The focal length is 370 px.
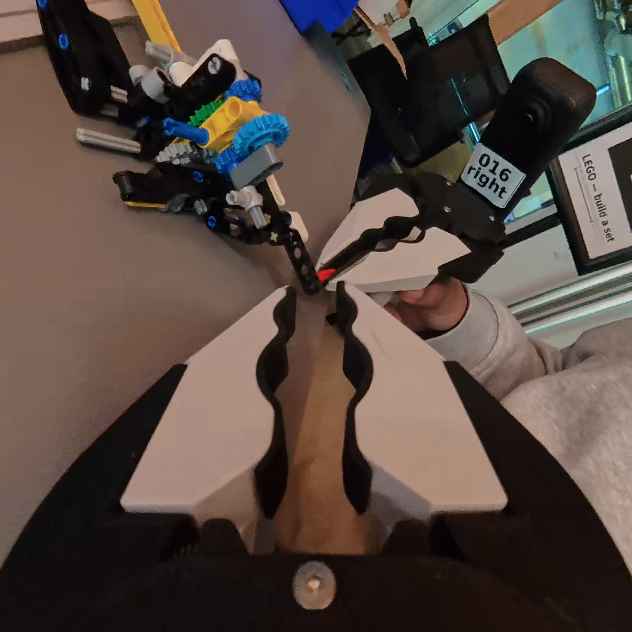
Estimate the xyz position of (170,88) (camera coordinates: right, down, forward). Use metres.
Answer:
(-0.051, -0.079, 0.135)

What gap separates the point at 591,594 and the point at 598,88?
6862 mm

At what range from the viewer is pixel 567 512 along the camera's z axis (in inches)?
2.40

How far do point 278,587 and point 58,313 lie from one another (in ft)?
0.334

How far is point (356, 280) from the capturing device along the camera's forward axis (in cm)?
17.9

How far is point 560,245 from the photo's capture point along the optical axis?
275.0 cm

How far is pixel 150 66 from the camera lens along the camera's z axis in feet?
0.622

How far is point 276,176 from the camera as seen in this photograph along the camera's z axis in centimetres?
25.7

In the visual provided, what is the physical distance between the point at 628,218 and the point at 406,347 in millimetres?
772

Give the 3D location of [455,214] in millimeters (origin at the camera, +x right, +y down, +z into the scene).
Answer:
(89, -64, 242)

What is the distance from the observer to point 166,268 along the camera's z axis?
0.150m

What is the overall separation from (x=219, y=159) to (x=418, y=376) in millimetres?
111

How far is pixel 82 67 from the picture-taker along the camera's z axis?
0.135 m

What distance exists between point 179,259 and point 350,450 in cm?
11.7

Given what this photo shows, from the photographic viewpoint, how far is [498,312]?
0.330 meters

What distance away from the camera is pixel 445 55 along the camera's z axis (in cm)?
208.2

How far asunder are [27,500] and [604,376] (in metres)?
0.312

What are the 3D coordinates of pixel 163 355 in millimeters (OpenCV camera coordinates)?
(-55, 15, 134)
